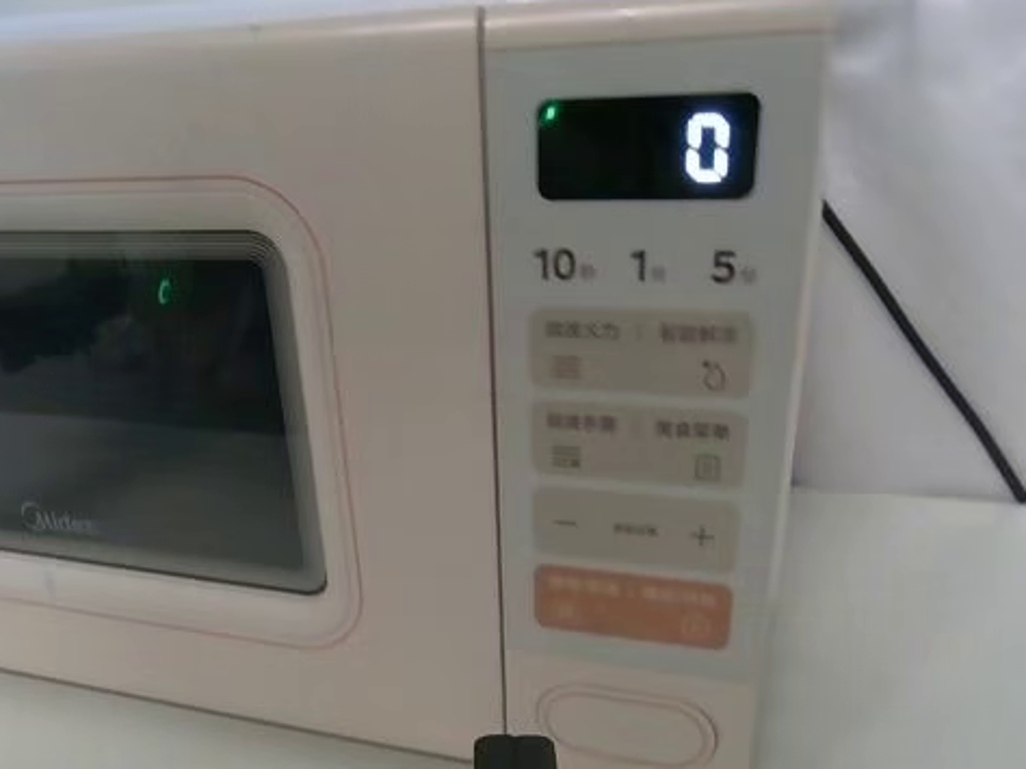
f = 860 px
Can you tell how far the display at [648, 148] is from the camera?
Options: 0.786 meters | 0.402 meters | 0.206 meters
0.206 meters
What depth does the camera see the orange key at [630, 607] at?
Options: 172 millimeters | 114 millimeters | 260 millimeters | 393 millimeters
260 millimeters
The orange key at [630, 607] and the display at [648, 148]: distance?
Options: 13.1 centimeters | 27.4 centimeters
13.1 centimeters
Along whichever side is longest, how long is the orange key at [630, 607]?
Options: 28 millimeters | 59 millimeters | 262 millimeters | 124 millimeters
59 millimeters
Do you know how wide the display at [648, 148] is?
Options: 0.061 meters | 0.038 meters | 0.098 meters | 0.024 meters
0.024 meters
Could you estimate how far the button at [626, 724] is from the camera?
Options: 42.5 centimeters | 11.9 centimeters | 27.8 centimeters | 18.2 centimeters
27.8 centimeters
